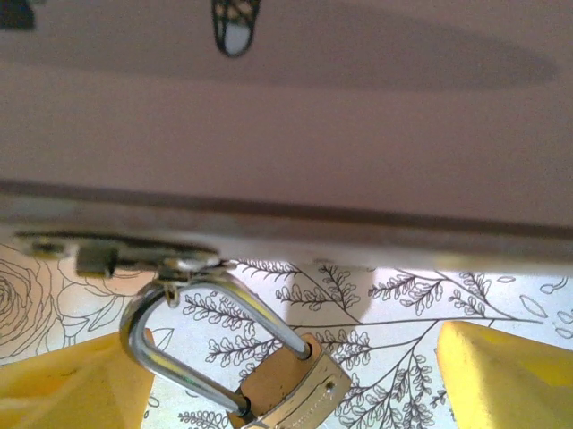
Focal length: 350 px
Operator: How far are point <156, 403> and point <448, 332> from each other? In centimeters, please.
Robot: I get 8.8 cm.
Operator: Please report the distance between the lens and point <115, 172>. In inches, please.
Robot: 1.4 in, roughly.
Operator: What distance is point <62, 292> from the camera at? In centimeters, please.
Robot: That's 11.0 cm.
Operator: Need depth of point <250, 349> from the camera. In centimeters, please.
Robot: 11.2 cm or so.
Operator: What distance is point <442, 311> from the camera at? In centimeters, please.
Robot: 12.0 cm or so.
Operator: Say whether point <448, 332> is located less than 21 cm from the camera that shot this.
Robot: yes
